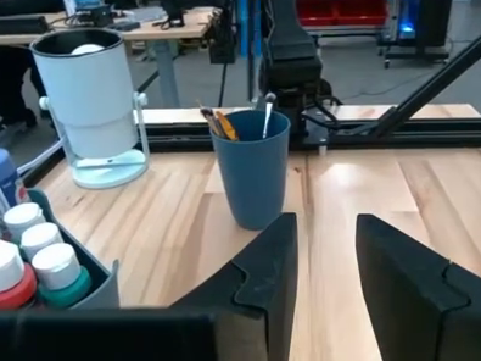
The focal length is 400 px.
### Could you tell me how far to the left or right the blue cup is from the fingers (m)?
0.054 m left

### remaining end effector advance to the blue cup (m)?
0.278 m

